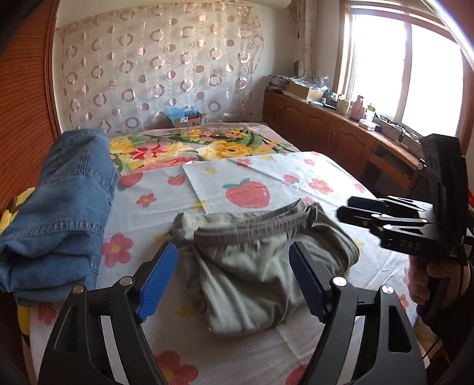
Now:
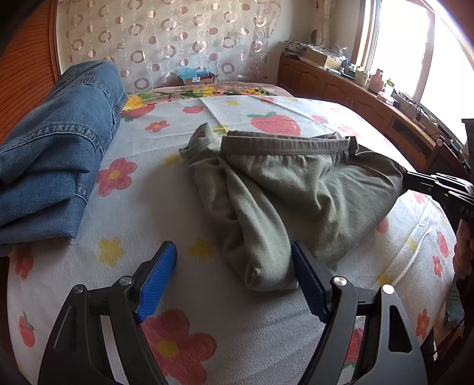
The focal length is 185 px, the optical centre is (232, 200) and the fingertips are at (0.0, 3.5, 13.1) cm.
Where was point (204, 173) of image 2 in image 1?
[182, 259]
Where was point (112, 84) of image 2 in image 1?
[104, 169]
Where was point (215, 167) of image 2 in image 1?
[190, 254]
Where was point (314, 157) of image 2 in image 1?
[267, 241]
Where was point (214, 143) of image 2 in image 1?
[190, 231]
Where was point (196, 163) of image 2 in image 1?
[177, 250]
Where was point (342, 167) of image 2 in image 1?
[299, 237]
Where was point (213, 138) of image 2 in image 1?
[188, 228]
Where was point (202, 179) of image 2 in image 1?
[181, 263]
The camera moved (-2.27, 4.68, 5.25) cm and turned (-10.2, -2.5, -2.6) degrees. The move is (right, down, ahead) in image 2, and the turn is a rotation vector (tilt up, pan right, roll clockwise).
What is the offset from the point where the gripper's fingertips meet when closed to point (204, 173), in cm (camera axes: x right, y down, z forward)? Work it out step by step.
In image 1: (182, 259)
Lens distortion: too large to triangulate
Estimated depth ~ 13.8 cm
Right of the camera = (x - centre x) * depth / focal length = (204 - 232) * 13.8 / 185 = -2.1 cm
Down from the camera = (y - centre y) * depth / focal length = (173 - 200) * 13.8 / 185 = -2.0 cm
From the fingertips = (right, down, depth) - fingertips = (-2.1, -2.0, 13.8) - (0.0, 3.5, 13.1) = (-2.1, -5.5, 0.7) cm
Between the fingers? no
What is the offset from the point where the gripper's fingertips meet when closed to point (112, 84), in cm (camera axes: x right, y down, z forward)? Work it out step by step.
In image 1: (104, 169)
Lens distortion: too large to triangulate
Estimated depth ~ 14.1 cm
Right of the camera ~ -13.4 cm
Down from the camera ~ -12.9 cm
From the fingertips = (right, down, depth) - fingertips = (-13.4, -12.9, 14.1) - (0.0, 3.5, 13.1) = (-13.4, -16.4, 1.0) cm
Between the fingers? no
